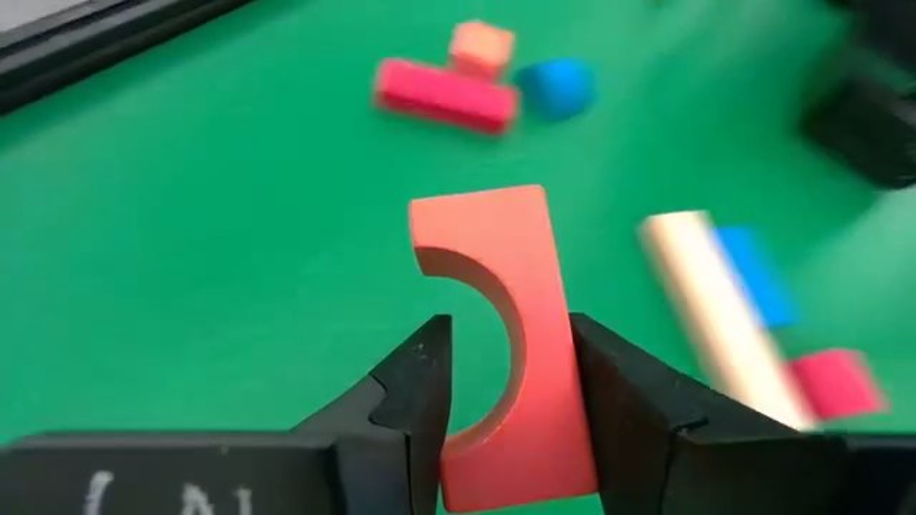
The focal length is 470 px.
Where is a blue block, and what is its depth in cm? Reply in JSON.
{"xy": [554, 80], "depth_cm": 27.6}
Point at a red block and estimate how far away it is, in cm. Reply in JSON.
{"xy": [421, 90], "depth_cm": 25.3}
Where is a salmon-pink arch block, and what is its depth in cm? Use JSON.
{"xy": [517, 459], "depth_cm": 8.2}
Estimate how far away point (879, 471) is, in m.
0.035
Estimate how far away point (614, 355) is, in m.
0.081
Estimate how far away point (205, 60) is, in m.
0.244
